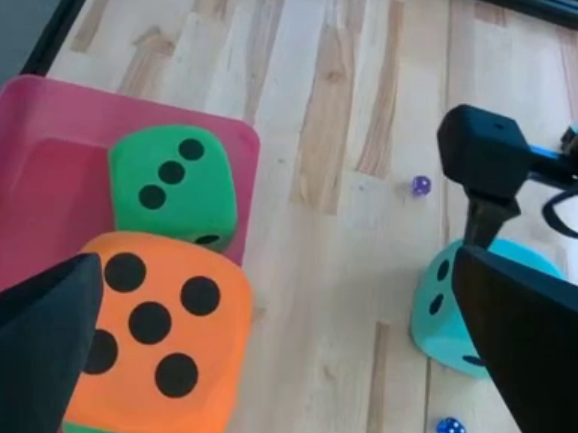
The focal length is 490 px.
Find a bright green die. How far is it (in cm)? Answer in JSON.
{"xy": [171, 186], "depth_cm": 31.0}
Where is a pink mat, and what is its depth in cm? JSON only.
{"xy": [23, 185], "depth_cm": 37.7}
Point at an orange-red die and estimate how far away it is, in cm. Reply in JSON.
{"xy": [159, 336], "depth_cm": 19.4}
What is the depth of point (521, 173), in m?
0.256
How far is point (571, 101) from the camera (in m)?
0.526
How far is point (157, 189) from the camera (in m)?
0.307
